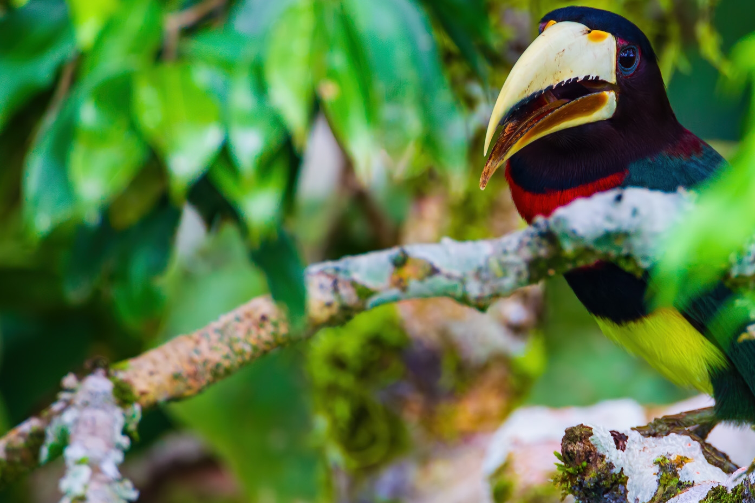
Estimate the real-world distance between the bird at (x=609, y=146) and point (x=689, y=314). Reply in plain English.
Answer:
Looks like 7.5cm.
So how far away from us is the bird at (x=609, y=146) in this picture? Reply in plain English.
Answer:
It's about 57.2cm away.
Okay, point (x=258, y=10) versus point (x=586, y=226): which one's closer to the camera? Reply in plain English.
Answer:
point (x=586, y=226)
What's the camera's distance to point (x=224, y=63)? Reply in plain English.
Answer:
Close to 59.9cm.
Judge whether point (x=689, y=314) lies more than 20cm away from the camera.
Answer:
yes
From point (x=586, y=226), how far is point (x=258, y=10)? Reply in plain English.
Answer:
Roughly 20.8cm.
